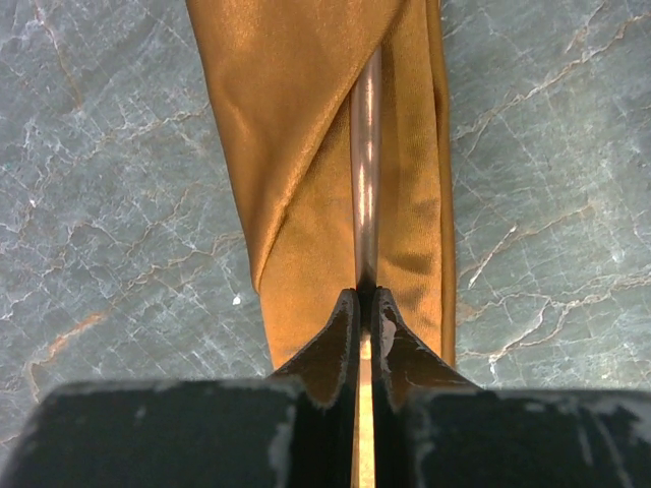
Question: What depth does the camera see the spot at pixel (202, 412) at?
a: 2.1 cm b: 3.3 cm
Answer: b

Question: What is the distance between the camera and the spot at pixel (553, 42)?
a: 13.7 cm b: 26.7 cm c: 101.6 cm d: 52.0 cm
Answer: a

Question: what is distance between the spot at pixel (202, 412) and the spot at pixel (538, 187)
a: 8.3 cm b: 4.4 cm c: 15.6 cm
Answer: c

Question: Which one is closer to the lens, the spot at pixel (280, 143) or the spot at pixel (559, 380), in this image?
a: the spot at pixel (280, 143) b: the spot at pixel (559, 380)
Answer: a

